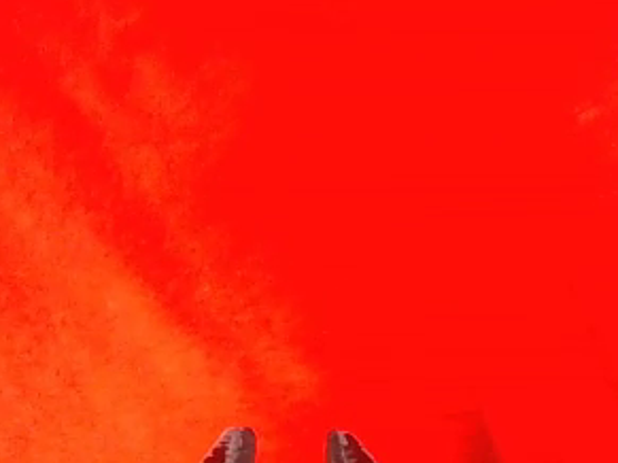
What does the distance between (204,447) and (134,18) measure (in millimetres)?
102

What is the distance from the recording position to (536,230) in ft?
0.664

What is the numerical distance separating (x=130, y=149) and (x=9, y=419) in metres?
0.073

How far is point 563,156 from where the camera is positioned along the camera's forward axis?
0.659 ft

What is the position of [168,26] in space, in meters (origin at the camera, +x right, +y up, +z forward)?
(-0.031, 0.045, 0.193)

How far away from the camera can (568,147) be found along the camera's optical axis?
20.1 centimetres

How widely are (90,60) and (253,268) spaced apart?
60 millimetres

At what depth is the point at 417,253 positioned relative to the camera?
202 mm

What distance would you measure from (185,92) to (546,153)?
0.280 feet

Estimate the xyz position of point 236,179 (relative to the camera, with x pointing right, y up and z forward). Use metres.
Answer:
(-0.017, 0.012, 0.197)

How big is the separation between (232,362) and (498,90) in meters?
0.090

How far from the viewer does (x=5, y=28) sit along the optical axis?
19.0cm

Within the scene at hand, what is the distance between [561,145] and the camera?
201mm

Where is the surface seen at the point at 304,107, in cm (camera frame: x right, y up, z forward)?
(-0.1, 2.8, 19.7)

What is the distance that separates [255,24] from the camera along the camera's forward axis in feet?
0.635

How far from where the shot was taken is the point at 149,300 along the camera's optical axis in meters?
0.199

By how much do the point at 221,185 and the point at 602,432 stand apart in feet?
0.372

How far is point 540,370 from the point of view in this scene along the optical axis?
205 mm
